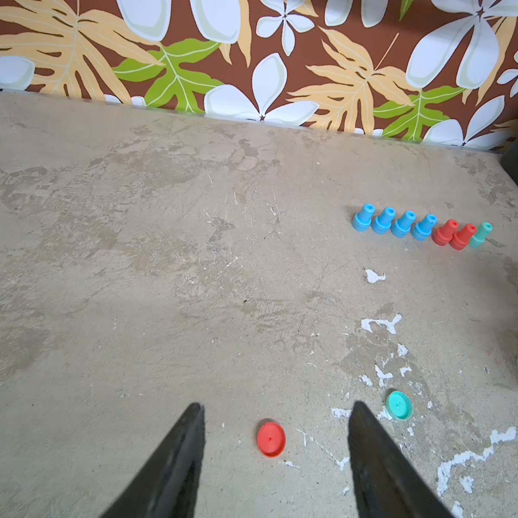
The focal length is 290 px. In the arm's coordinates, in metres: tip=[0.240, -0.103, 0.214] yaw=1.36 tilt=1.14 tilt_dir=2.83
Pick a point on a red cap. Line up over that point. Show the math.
Red cap: at (270, 436)
Where the gripper would land: (230, 467)
Offset right in the picture ~ 0.035 m
Offset up in the picture ~ 0.023 m
Picture right, in the arm's axes = (cos(yaw), sin(yaw)) = (cos(1.36), sin(1.36)) = (0.209, 0.978)
Picture up, in the arm's axes = (-sin(yaw), cos(yaw)) = (-0.978, 0.209)
Move = offset right * picture right + offset up * picture up = 0.035 * (0.209, 0.978) + 0.023 * (-0.978, 0.209) = (-0.015, 0.039) m
Goal = tip + move = (0.240, -0.103) + (-0.015, 0.039) = (0.225, -0.064) m
Length of the move = sqrt((-0.015)**2 + 0.039**2) = 0.042 m
Lined up before moving (within 0.02 m)? 0.042 >= 0.02, so no
